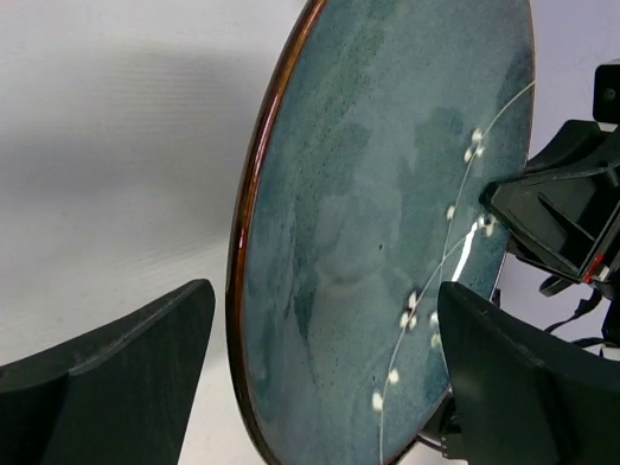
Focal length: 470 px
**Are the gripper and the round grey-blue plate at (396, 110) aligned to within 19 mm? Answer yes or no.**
no

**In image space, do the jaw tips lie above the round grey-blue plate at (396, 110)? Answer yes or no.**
no

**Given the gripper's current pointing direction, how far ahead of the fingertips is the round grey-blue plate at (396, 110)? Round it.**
5 cm

